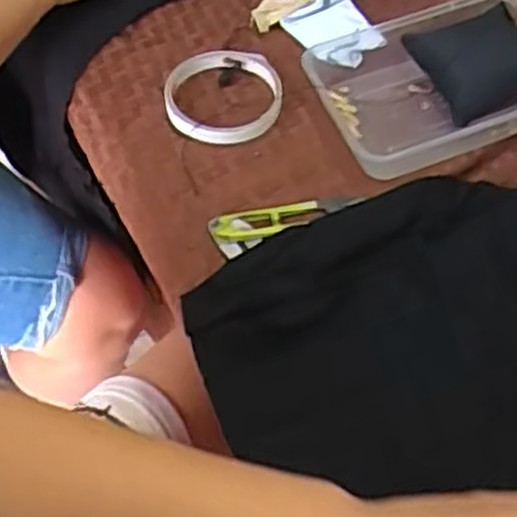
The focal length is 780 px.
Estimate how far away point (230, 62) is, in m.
0.567
